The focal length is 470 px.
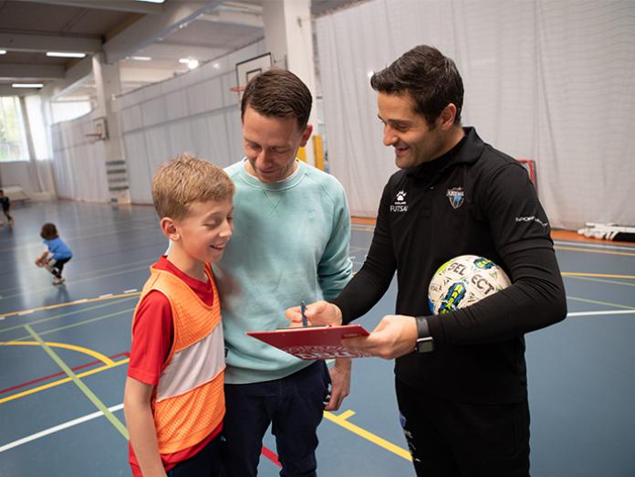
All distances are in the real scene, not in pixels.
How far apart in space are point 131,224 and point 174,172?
13979mm

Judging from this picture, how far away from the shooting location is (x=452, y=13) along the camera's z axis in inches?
342

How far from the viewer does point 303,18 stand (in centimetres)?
1088

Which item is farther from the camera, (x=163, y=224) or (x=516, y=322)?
(x=163, y=224)

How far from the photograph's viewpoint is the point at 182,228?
1504 mm

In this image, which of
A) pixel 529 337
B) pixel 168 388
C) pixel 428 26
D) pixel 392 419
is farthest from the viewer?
pixel 428 26

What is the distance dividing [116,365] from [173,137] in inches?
592

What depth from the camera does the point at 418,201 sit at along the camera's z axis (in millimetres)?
1479

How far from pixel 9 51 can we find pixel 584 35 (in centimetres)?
2289

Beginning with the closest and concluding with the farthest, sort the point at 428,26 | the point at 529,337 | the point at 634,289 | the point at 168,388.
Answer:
the point at 168,388, the point at 529,337, the point at 634,289, the point at 428,26

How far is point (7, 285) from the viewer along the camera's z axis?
805 centimetres

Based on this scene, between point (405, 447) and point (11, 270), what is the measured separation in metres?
9.30

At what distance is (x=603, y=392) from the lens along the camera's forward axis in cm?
312

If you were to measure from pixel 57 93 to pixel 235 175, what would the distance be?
30064mm

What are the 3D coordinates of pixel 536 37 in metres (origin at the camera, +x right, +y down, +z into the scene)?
(3.63, -3.31, 7.70)

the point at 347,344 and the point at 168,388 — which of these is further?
the point at 168,388

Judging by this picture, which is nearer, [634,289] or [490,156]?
[490,156]

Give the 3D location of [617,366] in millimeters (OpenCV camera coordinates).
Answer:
(2198, 940, 3418)

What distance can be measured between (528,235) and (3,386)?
15.4ft

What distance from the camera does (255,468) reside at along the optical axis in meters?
1.73

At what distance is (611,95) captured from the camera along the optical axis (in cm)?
712

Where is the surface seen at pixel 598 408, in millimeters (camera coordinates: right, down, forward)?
(1782, 1077, 2951)

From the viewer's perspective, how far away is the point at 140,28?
1705 cm
